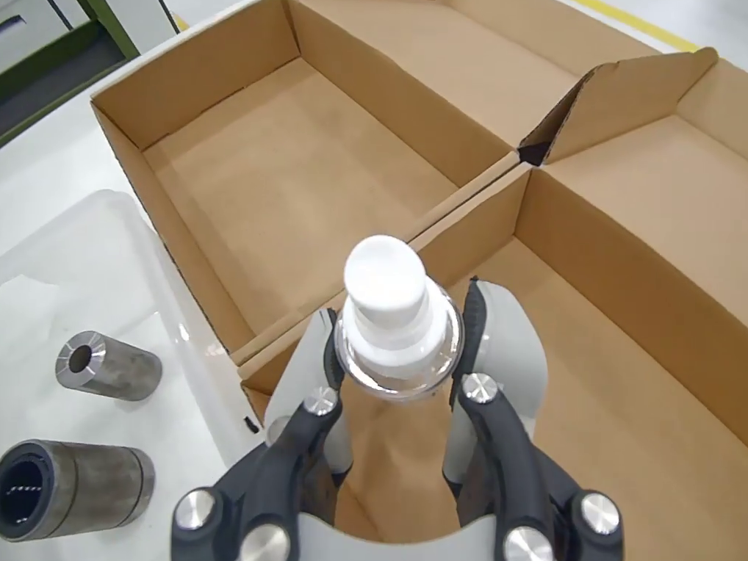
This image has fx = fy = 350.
Q1. Tell me how far into the scene the bearing @ <69, 478> sits, measured from the camera. Use cm. Round it. Reply in plain English.
A1. It's 17 cm away.

Q2. How wide should I open the fingers to get around the sleeve @ <107, 366> in cm? Round it. Reply in plain English.
A2. Looks like 4 cm.

Q3. Tell me the distance from the viewpoint to the sleeve @ <107, 366>. Use cm. Round it. Reply in plain English.
A3. The depth is 22 cm.

